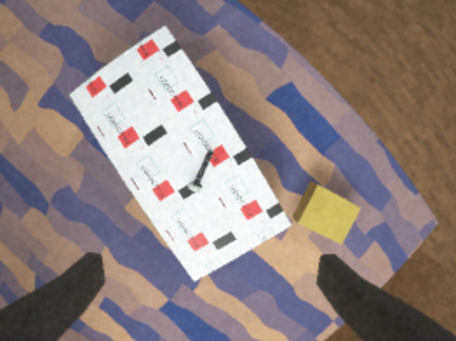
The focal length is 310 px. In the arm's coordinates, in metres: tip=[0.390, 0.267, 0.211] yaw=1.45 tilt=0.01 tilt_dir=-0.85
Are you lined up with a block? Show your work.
Block: at (326, 213)
Where the gripper would land: (212, 207)
Offset right in the picture ≈ 0.119 m
Offset up in the picture ≈ -0.016 m
Picture right, in the arm's axes = (cos(yaw), sin(yaw)) = (cos(1.45), sin(1.45)) = (0.121, 0.993)
Picture up, in the arm's axes = (-sin(yaw), cos(yaw)) = (-0.993, 0.121)
Move = offset right × picture right + offset up × picture up = 0.119 × (0.121, 0.993) + (-0.016) × (-0.993, 0.121) = (0.030, 0.116) m
Target = tip + move = (0.390, 0.267) + (0.030, 0.116) = (0.420, 0.383) m
Length of the move = √(0.030² + 0.116²) = 0.120 m
Lined up (within 0.02 m)? 0.120 ≥ 0.02, so no
